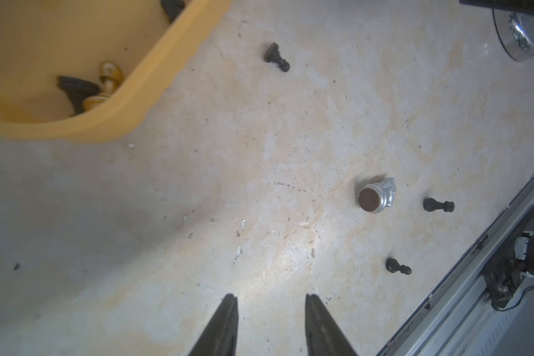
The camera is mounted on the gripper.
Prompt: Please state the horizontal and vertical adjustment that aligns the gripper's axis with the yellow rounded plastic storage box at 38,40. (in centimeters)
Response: left: 14.5 centimeters / up: 10.8 centimeters

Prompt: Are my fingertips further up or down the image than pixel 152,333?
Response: up

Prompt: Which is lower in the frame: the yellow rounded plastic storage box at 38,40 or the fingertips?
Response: the fingertips

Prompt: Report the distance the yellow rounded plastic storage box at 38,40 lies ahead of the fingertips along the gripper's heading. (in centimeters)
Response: 9.1 centimeters

